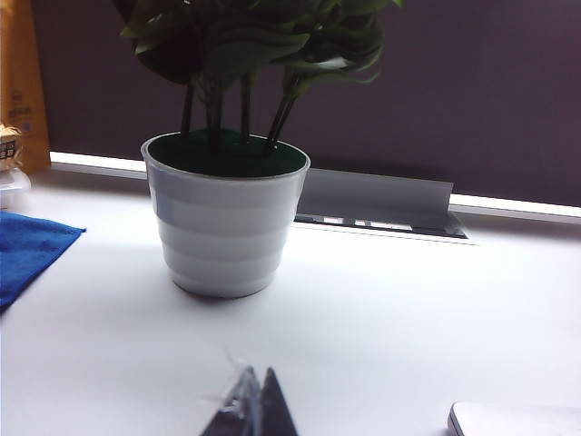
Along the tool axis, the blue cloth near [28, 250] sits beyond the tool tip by 30.6 centimeters.
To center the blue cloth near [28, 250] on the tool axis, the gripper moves 28.4 centimeters left and 16.6 centimeters down.
